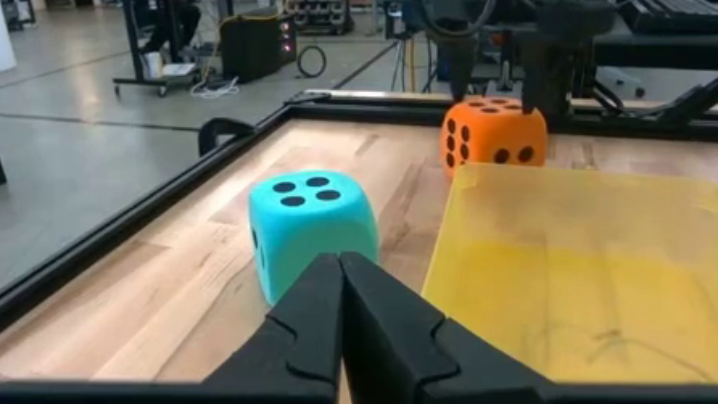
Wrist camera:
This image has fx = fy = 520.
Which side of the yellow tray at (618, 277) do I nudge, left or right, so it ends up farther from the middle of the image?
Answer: left
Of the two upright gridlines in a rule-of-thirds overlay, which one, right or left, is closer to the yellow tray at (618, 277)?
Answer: right
